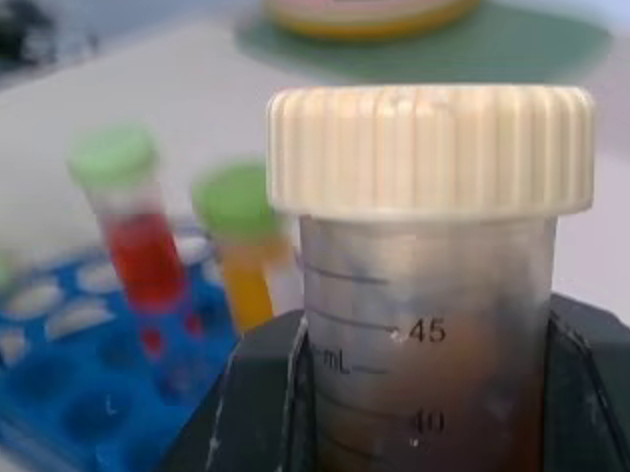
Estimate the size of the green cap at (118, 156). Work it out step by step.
True size ≈ 3.3 cm
Endpoints: (68, 160), (156, 153)
Size in pixels = √((156 - 68)² + (160 - 153)²) = 88 px
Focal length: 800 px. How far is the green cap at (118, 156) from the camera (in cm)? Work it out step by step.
Distance = focal length · true size / size in pixels = 800 · 3.3 / 88 = 30.0 cm
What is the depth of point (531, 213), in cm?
7.5
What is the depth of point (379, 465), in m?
0.082
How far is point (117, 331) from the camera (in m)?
0.335
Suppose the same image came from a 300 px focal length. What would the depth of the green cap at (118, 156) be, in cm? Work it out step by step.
Distance = focal length · true size / size in pixels = 300 · 3.3 / 88 = 11.2 cm
